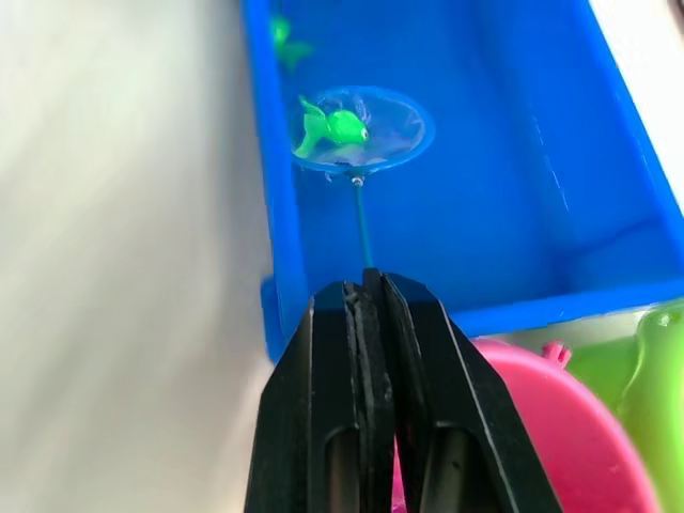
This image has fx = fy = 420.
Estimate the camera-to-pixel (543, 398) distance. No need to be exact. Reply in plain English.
The depth is 149 millimeters.

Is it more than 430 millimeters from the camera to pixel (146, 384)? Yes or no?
no

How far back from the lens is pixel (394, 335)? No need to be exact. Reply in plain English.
73 millimeters or so.

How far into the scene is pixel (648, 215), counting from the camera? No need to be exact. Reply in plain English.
About 187 millimeters from the camera.

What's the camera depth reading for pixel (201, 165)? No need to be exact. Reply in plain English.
It's roughly 223 millimeters from the lens.

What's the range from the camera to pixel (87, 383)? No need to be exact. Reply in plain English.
179 millimeters from the camera.

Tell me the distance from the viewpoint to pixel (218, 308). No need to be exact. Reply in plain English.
It's about 203 millimeters away.

